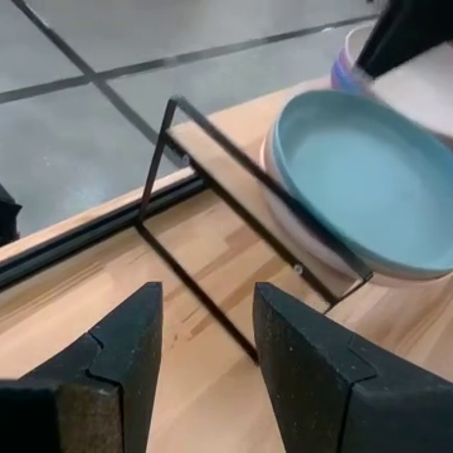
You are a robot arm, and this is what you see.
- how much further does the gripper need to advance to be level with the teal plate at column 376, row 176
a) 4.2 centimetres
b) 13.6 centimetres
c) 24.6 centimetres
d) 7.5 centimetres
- c
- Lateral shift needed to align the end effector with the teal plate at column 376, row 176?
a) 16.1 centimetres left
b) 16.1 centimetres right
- b
